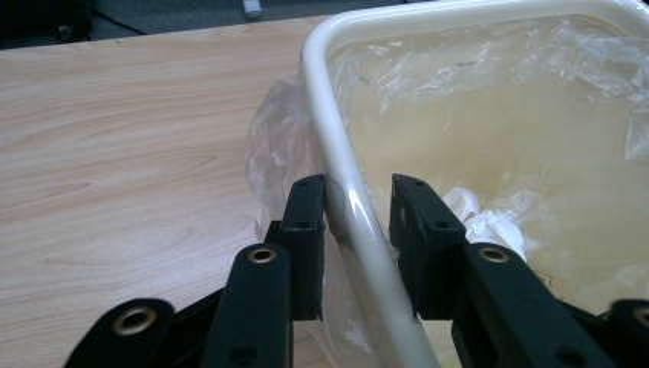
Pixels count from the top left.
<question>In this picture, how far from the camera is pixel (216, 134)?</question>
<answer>About 293 mm</answer>
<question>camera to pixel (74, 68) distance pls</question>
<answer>About 318 mm</answer>
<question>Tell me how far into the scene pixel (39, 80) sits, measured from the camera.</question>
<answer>About 306 mm</answer>
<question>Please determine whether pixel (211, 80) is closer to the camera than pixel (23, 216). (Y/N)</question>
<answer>N</answer>
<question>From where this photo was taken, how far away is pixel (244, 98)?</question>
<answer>About 316 mm</answer>
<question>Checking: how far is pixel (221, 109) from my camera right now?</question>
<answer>About 308 mm</answer>
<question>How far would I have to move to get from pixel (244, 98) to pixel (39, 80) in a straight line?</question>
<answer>About 190 mm</answer>
